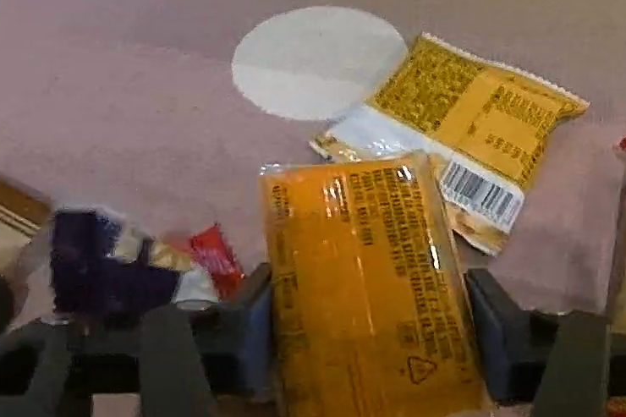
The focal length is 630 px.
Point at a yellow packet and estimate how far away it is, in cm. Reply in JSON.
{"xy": [481, 117], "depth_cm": 19.4}
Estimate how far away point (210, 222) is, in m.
0.19
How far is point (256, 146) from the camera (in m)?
0.21
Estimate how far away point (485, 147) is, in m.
0.19
